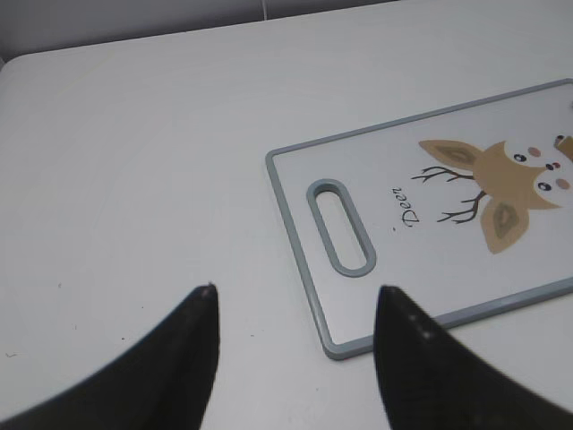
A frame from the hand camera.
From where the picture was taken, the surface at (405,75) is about 54.5 cm away.
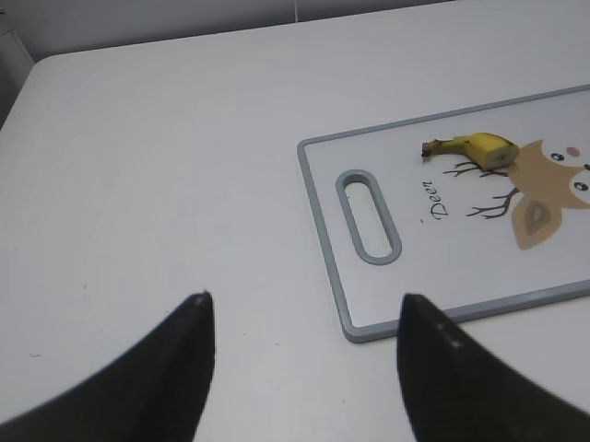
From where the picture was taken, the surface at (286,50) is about 61.9 cm away.
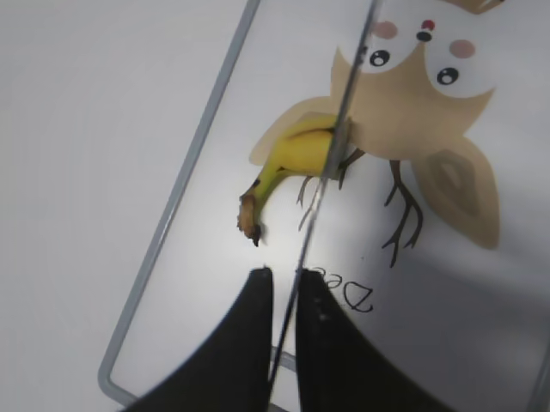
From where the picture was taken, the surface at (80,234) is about 28.3 cm away.
